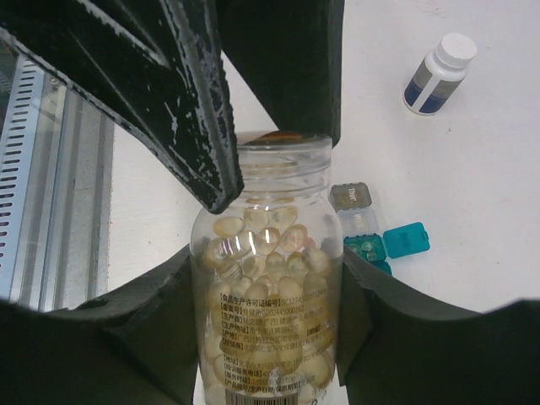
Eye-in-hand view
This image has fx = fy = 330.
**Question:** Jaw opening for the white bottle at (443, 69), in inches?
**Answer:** Probably around 2 in.

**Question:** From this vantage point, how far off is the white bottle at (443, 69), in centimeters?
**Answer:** About 36 cm from the camera.

